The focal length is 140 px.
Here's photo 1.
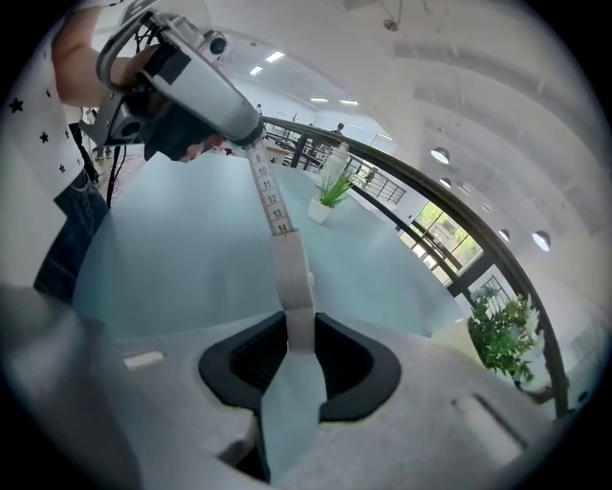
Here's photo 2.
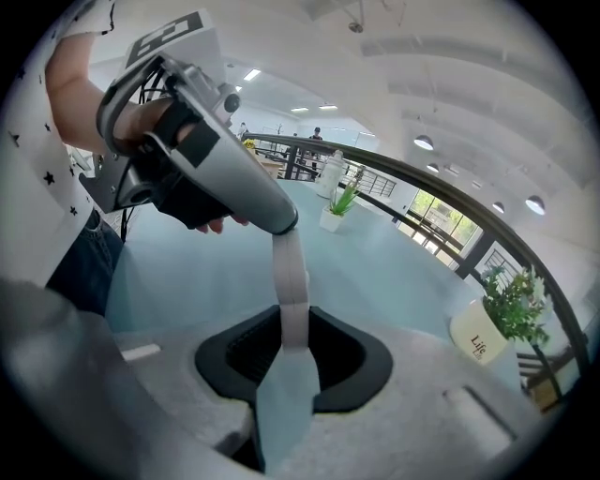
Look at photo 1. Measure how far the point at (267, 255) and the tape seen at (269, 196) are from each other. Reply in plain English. Approximately 11.7 cm.
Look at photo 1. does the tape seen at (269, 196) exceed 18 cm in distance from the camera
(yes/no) No.
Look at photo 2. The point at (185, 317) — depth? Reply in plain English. 11.4 cm.
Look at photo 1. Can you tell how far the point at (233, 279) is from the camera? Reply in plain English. Looks like 15.7 cm.
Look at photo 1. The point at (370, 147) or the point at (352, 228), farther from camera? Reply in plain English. The more distant is the point at (370, 147).
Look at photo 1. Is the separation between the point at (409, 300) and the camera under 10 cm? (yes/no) No.
